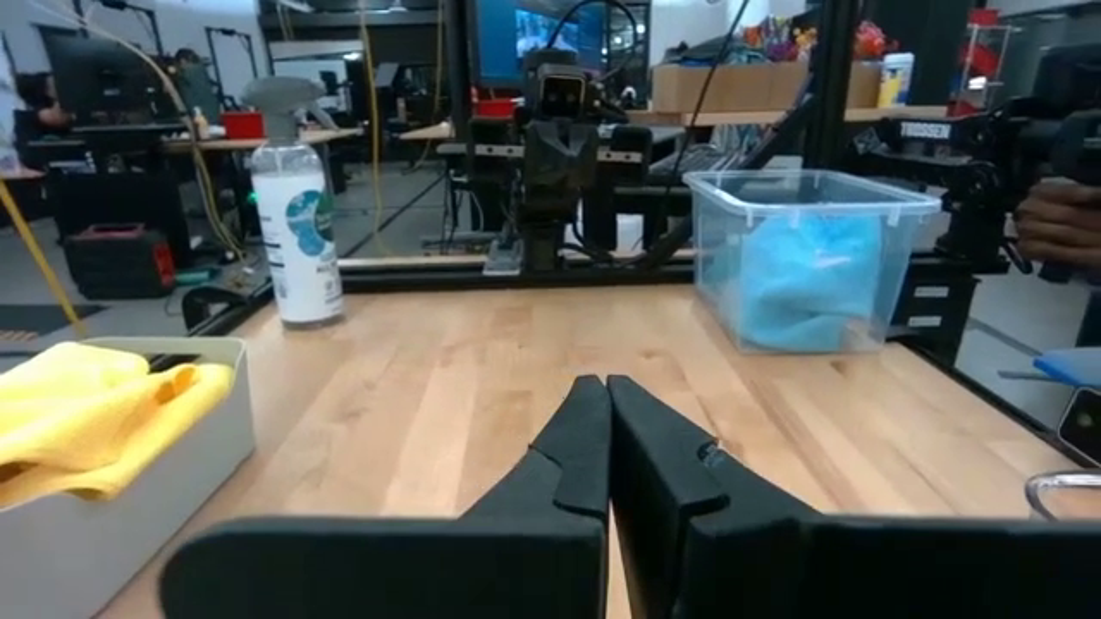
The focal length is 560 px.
Question: 30 cm wide hole, the blue towel @ <812, 260> pass or not
Answer: yep

Question: If I drew a straight line from the blue towel @ <812, 260> to the cloth @ <97, 413>, how long would it be?
Answer: 53.2 cm

Question: Distance from camera: which is greater, the blue towel @ <812, 260> or the cloth @ <97, 413>?
Answer: the blue towel

